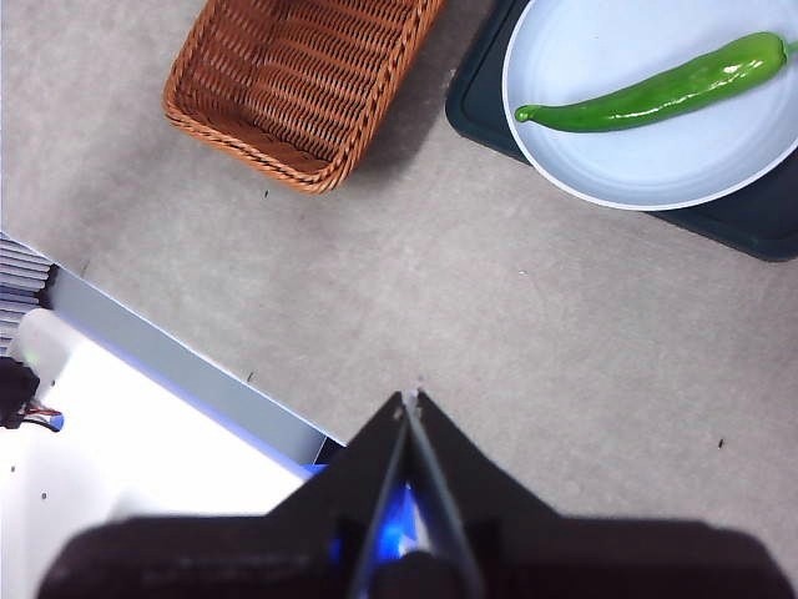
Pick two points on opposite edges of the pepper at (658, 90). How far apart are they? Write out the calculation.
Real size ≈ 2.9 cm
Edges: (654, 75), (668, 118)
Apparent size = √((668 − 654)² + (118 − 75)²) = 45 px
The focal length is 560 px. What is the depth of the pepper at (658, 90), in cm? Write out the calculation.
Distance from the camera = focal length × real size ÷ apparent size = 560 × 2.9 ÷ 45 = 36.1 cm
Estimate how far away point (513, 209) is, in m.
0.413
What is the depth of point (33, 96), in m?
0.617
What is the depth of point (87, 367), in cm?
52.2
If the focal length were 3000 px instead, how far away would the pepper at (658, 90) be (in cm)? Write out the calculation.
Distance from the camera = focal length × real size ÷ apparent size = 3000 × 2.9 ÷ 45 = 193.3 cm
